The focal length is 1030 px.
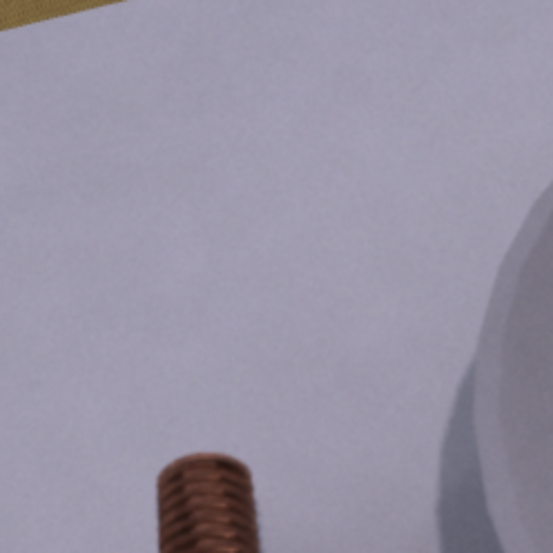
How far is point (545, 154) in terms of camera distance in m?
0.225

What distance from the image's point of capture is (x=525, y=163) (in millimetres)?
225

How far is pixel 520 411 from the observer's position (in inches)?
5.22

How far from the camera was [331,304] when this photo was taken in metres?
0.211

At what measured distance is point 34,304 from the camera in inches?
9.32

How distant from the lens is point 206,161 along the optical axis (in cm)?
25.7

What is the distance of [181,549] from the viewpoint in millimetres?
149

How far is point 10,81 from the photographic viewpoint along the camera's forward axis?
31.3 cm
